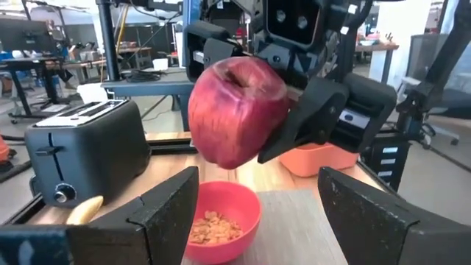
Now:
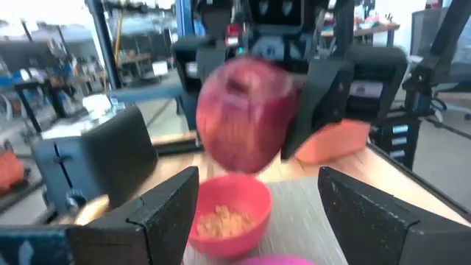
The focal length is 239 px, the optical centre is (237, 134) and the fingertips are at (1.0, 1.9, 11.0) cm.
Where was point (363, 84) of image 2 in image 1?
[352, 113]
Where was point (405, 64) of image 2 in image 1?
[394, 102]
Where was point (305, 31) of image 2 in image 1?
[311, 50]
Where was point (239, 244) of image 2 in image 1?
[226, 251]
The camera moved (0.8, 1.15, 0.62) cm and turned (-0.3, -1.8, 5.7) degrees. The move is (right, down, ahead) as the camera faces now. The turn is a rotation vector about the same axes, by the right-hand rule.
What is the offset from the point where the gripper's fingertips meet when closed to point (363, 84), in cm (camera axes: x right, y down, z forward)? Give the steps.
Same point in image 1: (352, 113)
Lens distortion: small
Corrected for the turn = (352, 113) rotated by (0.3, 1.8, -5.7) degrees = (359, 100)
Disparity in y = 100 - 84 = 16 px
Pixels from centre = 100 - 134 = -34 px
Depth = (focal length · move down - pixels from centre · move ahead) / disparity = (239 · 1.15 - (-34) · 0.62) / 16 = (274.85 - (-21.08)) / 16 = 295.93 / 16 = 18.5 cm
Right of the camera = (x - centre x) · depth / focal length = (363 - 237) · 18.5 / 239 = 9.8 cm
Down from the camera = (y - centre y) · depth / focal length = (84 - 134) · 18.5 / 239 = -3.9 cm
From the fingertips = (right, down, depth) - fingertips = (9.8, -3.9, 18.5) - (1.0, 1.9, 11.0) = (8.8, -5.8, 7.5) cm
Would closing now pinch that exact spot? no
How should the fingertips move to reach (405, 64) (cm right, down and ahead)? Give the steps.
Same point in image 1: (394, 102)
Lens distortion: small
Corrected for the turn = (394, 102) rotated by (0.3, 1.8, -5.7) degrees = (401, 84)
Disparity in y = 84 - 64 = 20 px
Pixels from centre = 84 - 134 = -50 px
Depth = (focal length · move down - pixels from centre · move ahead) / disparity = (239 · 1.15 - (-50) · 0.62) / 20 = (274.85 - (-31)) / 20 = 305.85 / 20 = 15.3 cm
Right of the camera ≈ 10.9 cm
Down from the camera ≈ -4.6 cm
From the fingertips = (right, down, depth) - fingertips = (10.9, -4.6, 15.3) - (1.0, 1.9, 11.0) = (9.9, -6.5, 4.3) cm
Would closing now pinch that exact spot? no
